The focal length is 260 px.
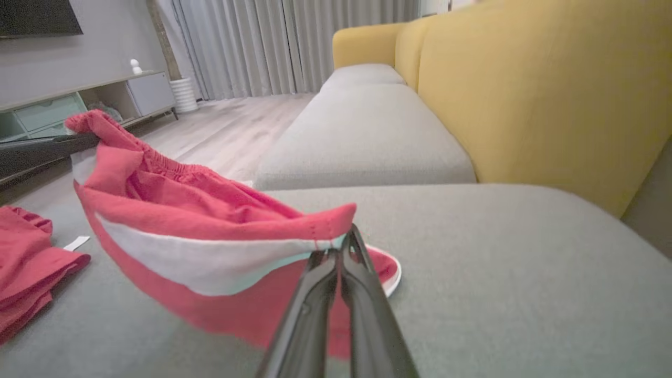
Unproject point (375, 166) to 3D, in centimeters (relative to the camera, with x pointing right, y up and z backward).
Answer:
(9.1, 10.3, -61.3)

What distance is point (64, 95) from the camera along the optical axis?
1.668 metres

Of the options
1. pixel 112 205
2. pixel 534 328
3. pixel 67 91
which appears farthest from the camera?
pixel 67 91

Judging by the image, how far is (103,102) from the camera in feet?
7.254

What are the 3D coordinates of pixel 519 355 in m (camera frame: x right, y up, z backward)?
(0.156, -0.124, -0.215)

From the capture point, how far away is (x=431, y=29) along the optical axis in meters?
1.204

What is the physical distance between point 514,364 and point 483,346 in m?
0.025

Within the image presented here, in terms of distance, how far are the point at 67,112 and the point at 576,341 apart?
104.90 inches

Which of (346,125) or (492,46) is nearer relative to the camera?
(492,46)

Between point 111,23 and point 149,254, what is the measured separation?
3426mm

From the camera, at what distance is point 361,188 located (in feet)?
1.543

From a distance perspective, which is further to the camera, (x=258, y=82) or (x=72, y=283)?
(x=258, y=82)

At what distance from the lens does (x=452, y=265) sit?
0.980ft

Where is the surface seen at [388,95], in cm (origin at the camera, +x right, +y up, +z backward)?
(23.1, 50.9, -114.4)

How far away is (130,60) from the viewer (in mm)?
2501

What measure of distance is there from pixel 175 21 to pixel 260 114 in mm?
1840

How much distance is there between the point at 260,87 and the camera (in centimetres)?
347.9

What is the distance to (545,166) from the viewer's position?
505mm

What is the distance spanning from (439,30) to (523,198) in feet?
3.221

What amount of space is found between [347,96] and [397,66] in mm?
1251

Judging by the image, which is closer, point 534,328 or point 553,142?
point 534,328

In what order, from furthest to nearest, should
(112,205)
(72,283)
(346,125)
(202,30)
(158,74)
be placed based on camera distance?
(202,30) > (158,74) > (346,125) > (72,283) > (112,205)

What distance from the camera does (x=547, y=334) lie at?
228mm
